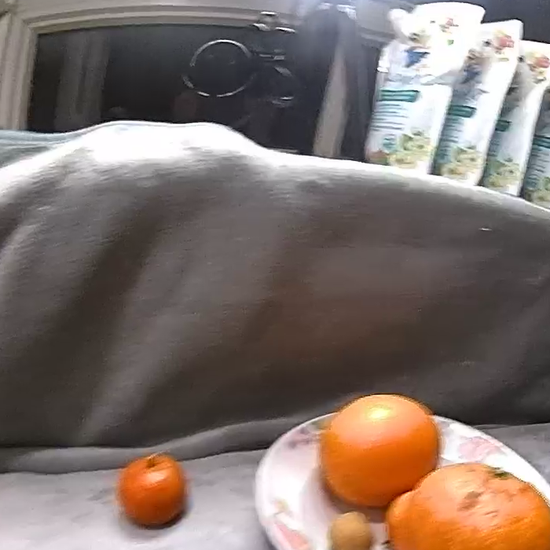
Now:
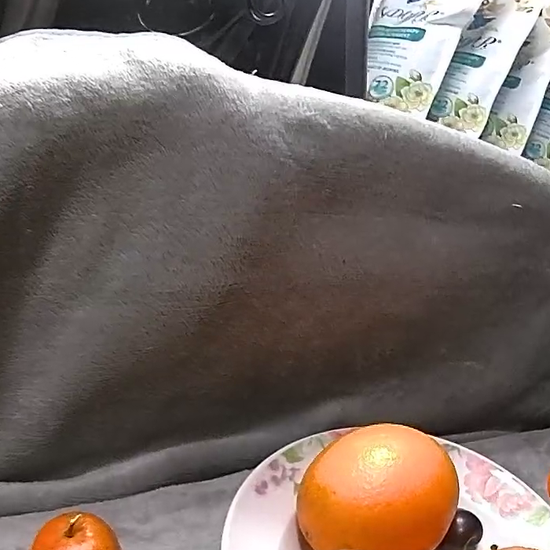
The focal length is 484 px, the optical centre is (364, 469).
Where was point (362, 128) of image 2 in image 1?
[352, 184]
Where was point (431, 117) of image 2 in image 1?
[436, 165]
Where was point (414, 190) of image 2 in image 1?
[397, 225]
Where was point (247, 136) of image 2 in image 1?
[272, 197]
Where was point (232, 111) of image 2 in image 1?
[260, 181]
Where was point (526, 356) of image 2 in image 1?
[518, 355]
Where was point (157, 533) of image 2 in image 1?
[215, 480]
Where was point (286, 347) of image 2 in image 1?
[312, 347]
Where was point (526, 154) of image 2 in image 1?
[524, 188]
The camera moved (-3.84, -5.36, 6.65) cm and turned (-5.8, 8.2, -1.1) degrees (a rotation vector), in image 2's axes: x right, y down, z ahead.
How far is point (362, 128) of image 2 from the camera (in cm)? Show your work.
Same point in image 1: (352, 184)
Lens distortion: too large to triangulate
Depth by eye ~ 16.8 cm
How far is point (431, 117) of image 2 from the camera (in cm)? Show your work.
Same point in image 1: (436, 165)
Lens distortion: too large to triangulate
Depth by eye ~ 35.4 cm
